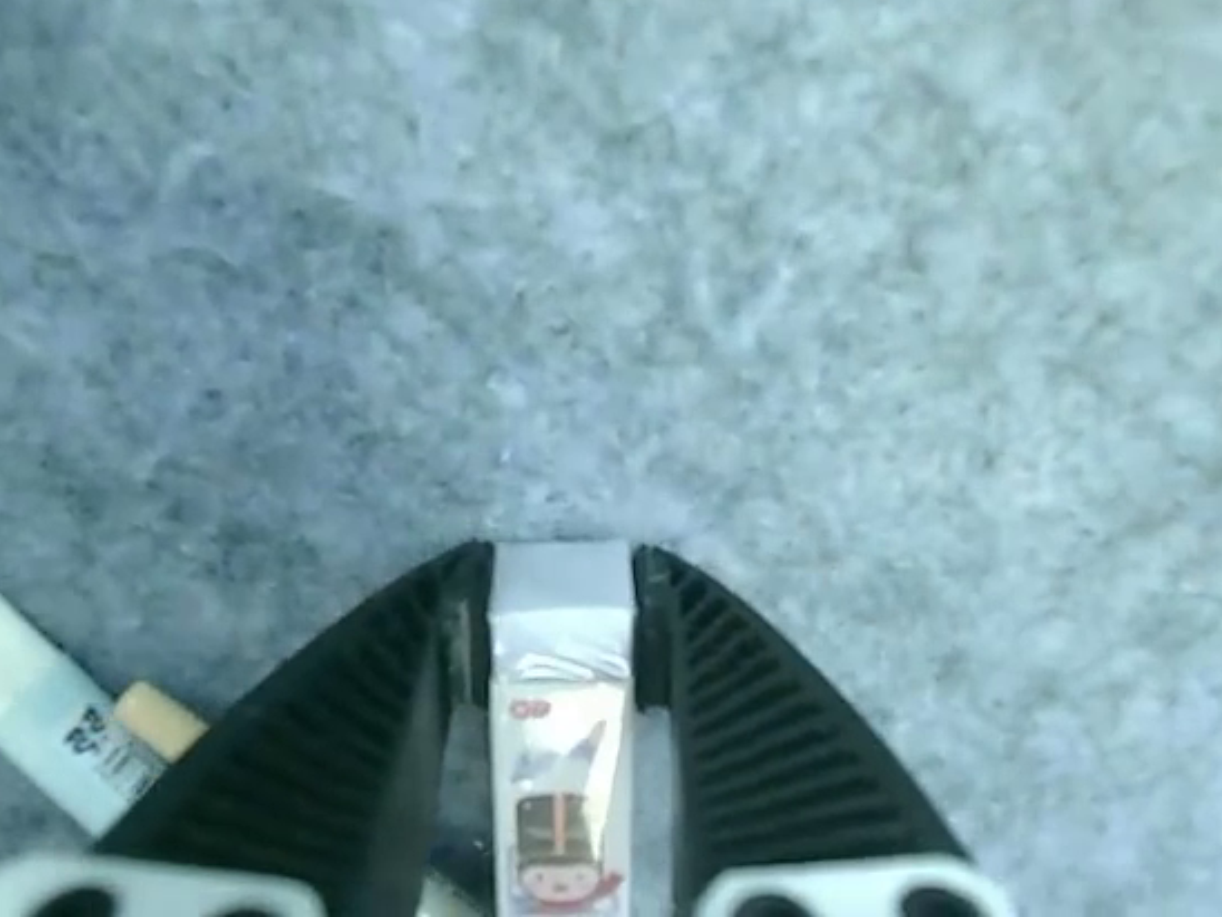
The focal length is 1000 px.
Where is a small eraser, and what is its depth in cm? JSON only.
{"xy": [560, 690], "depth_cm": 10.9}
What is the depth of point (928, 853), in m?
0.080
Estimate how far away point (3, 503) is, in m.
0.120
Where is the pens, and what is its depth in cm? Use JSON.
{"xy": [16, 690], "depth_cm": 11.9}
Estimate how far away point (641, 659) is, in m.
0.110
